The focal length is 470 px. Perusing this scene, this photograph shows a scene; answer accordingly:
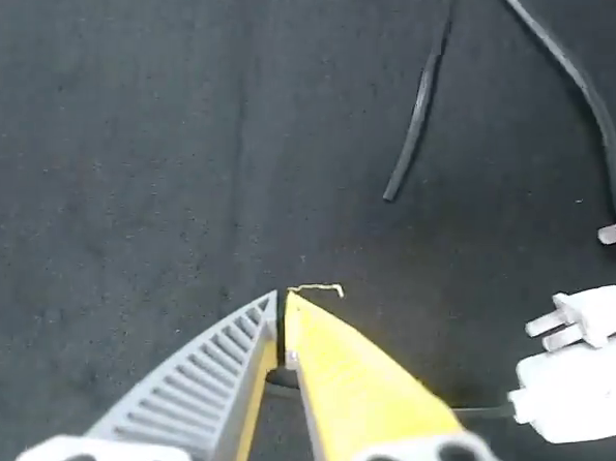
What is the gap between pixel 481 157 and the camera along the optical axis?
177mm

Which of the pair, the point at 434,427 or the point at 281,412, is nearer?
the point at 434,427

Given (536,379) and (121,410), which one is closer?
(121,410)

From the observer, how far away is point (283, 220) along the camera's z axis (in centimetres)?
18.0

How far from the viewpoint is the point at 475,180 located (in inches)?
7.00

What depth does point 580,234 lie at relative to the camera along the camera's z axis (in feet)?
0.587

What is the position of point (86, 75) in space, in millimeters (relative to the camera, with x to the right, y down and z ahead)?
(-83, -58, 177)

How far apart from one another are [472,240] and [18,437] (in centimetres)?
19.6

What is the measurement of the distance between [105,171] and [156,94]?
0.115 feet

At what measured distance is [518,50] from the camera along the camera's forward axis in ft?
0.570

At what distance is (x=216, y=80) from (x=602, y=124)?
0.144 m

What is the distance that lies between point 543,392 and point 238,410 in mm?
123

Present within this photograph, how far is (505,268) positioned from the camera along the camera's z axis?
0.591 ft

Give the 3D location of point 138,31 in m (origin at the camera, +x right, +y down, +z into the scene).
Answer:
(-0.063, -0.074, 0.175)

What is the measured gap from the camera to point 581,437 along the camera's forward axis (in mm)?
167

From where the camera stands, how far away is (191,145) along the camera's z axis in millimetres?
178

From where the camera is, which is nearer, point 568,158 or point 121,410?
point 121,410

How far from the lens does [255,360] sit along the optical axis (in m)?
0.107

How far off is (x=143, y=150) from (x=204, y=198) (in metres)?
0.029

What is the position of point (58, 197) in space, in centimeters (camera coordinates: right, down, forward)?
(-9.5, -1.2, 18.0)

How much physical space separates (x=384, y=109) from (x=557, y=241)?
82 millimetres
